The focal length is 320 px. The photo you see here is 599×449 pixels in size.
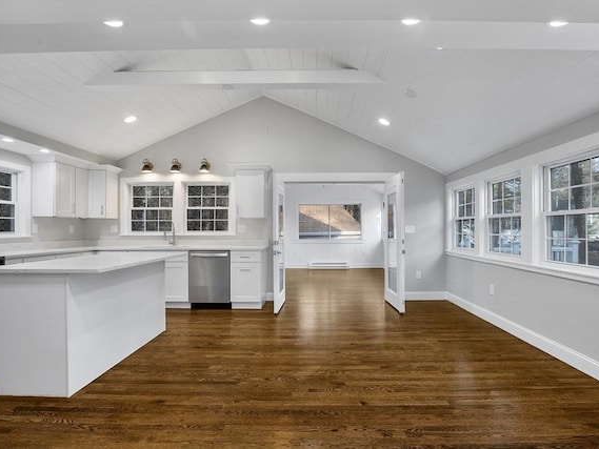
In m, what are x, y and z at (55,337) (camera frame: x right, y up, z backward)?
(-1.74, -0.81, -2.37)

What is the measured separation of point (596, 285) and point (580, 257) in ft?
1.33

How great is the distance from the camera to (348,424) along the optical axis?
2.00 metres

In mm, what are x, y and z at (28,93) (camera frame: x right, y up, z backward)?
(-2770, 1349, -3401)

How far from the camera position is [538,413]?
6.82ft

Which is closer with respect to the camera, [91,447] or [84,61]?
[91,447]

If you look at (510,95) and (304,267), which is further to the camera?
(304,267)

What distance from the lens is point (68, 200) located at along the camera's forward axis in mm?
4814

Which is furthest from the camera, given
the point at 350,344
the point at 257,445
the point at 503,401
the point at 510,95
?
the point at 350,344

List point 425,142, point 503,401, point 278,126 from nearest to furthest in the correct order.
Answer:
1. point 503,401
2. point 425,142
3. point 278,126

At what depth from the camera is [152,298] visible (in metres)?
3.56

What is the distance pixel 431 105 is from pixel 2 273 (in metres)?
4.07

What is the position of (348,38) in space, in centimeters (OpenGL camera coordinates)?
(32, 119, -206)

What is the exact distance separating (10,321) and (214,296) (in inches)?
106

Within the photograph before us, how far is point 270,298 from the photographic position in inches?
218

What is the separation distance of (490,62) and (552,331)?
99.7 inches

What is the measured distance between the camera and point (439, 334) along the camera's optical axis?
3.64 meters

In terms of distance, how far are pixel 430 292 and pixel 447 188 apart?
5.81 ft

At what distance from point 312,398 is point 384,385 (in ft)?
1.94

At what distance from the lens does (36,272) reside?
235 centimetres

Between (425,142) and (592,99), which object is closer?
(592,99)

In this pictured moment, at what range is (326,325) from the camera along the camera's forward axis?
405 cm

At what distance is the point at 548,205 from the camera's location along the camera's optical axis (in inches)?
130
